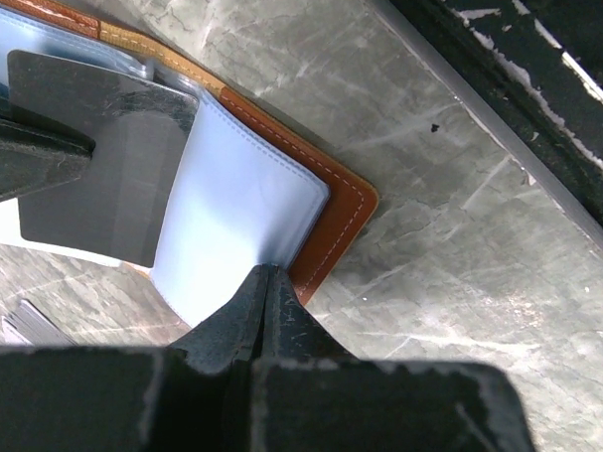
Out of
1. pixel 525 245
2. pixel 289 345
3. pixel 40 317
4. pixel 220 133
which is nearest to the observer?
pixel 289 345

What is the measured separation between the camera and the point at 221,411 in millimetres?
48

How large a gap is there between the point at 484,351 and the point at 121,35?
15.0 centimetres

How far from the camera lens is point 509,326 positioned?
12.5cm

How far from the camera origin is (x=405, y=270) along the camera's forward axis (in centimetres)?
13.2

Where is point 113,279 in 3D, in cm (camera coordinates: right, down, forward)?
(-9.4, 2.7, 21.1)

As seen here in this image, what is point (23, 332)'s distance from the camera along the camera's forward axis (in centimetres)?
26.1

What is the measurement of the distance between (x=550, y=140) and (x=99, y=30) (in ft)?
0.433

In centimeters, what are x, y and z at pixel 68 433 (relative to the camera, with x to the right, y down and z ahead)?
(-1.6, 1.5, 3.0)

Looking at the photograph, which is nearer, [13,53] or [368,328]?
[13,53]

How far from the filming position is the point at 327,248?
0.137 metres

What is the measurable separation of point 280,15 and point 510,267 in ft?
0.300

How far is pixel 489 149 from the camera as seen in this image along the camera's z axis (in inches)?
4.16

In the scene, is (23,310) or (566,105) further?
(23,310)

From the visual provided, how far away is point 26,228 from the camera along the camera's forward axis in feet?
0.520

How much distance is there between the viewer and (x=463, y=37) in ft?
0.318

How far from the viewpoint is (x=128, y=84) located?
0.130 m

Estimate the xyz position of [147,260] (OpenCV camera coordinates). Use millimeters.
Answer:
(-64, 15, 177)

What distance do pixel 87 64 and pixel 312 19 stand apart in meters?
0.071

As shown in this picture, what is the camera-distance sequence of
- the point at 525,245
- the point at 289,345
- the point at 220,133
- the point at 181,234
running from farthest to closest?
the point at 181,234, the point at 220,133, the point at 525,245, the point at 289,345

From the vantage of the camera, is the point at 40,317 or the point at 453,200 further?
the point at 40,317

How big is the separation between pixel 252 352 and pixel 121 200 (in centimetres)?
10.4
